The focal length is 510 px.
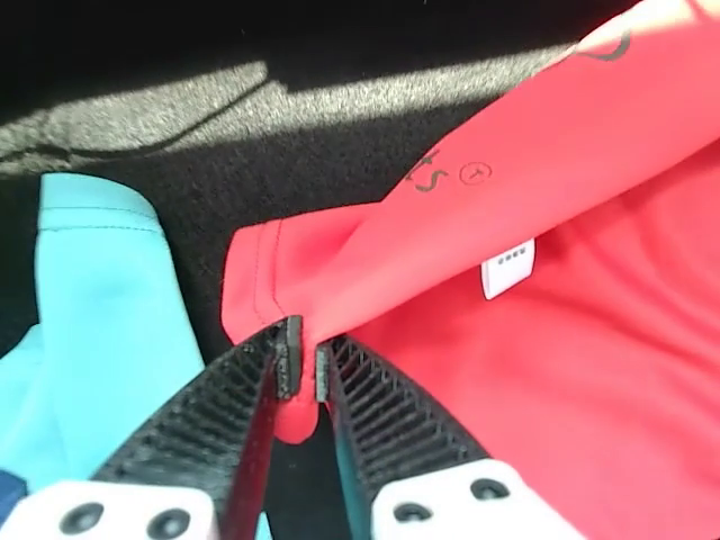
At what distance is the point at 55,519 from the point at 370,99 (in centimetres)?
17.0

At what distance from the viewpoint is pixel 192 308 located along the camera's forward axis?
0.684 ft

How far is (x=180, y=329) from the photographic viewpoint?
0.19 meters

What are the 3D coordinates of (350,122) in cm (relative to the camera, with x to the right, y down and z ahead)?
(-0.4, -5.8, 20.0)

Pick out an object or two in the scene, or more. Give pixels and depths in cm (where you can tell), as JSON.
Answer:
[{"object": "light blue shirt", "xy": [90, 327], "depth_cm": 17.7}, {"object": "red shirt", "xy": [540, 338]}]

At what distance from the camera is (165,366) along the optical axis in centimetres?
18.2

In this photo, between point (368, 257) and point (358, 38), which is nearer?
point (368, 257)

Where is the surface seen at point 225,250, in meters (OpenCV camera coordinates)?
(-0.055, -0.008, 0.206)

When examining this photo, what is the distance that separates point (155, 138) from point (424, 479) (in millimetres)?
177

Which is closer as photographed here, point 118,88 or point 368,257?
point 368,257

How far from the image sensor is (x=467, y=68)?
19.6 centimetres

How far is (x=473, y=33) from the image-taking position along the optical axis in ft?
0.64

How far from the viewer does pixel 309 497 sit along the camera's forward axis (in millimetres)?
212

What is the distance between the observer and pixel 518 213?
0.464 ft

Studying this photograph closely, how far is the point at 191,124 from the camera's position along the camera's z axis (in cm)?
20.3

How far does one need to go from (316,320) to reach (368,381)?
3.3cm

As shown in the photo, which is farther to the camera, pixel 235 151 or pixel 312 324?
pixel 235 151
